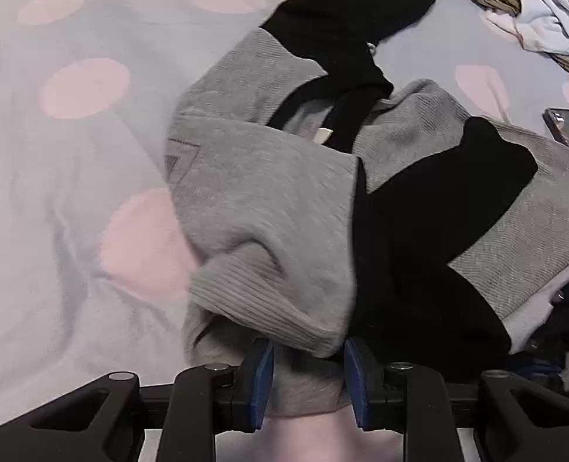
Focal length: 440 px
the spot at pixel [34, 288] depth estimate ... 20.5 cm
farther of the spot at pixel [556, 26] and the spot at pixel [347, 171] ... The spot at pixel [556, 26]
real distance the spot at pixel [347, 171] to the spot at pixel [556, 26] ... 41.6 cm
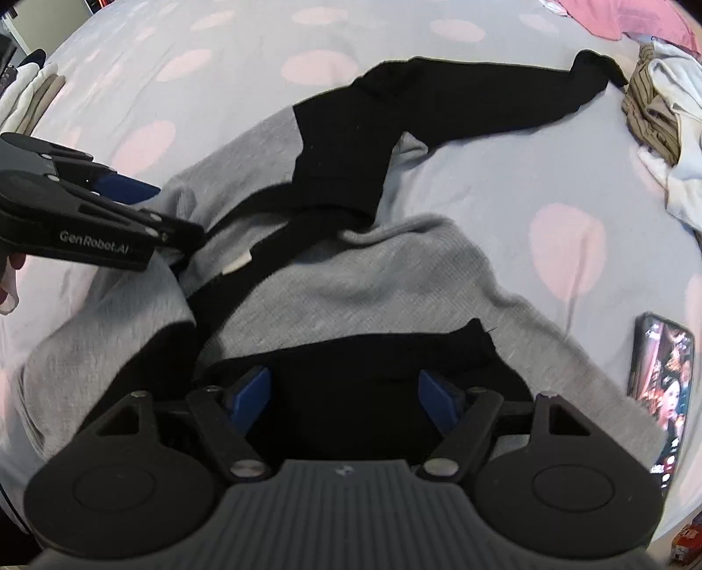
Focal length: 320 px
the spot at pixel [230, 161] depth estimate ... 19.8 cm
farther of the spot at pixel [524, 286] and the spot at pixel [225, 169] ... The spot at pixel [225, 169]
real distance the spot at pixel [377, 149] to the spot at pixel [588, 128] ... 20.2 cm
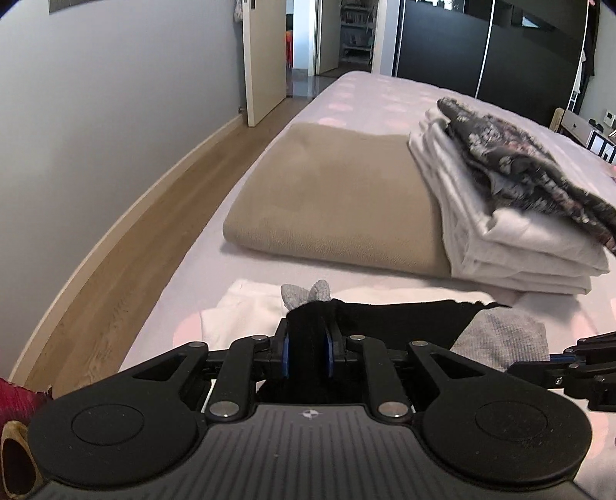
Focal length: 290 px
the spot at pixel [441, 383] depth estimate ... 6.5 cm
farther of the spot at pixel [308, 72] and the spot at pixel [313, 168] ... The spot at pixel [308, 72]
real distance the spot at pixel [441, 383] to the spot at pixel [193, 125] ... 153.2 cm
